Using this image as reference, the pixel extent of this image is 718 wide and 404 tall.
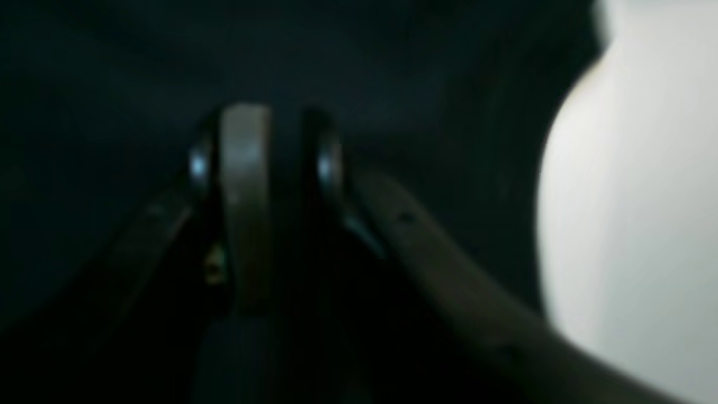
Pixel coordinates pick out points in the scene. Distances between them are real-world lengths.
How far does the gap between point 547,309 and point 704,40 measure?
0.142m

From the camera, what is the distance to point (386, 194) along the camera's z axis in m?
0.090

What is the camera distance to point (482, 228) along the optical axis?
0.167m

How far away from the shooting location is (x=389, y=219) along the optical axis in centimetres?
8.3

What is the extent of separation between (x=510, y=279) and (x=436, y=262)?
10.4 cm

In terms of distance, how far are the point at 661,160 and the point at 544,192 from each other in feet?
0.196

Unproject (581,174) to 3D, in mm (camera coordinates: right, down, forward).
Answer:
(80, -11, 194)

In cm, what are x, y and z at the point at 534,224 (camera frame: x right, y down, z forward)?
(5.9, 0.7, 18.1)

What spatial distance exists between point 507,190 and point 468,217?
0.018 m

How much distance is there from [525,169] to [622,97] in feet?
0.198

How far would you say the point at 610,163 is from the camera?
200 millimetres

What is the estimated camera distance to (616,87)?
206 millimetres

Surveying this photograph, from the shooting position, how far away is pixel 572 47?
0.199 metres

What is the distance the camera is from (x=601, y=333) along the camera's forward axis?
188mm

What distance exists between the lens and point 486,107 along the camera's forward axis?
0.172m

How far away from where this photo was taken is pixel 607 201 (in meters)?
0.197

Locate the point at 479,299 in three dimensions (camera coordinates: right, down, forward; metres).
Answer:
(0.015, 0.013, 0.069)

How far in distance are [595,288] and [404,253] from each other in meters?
0.139
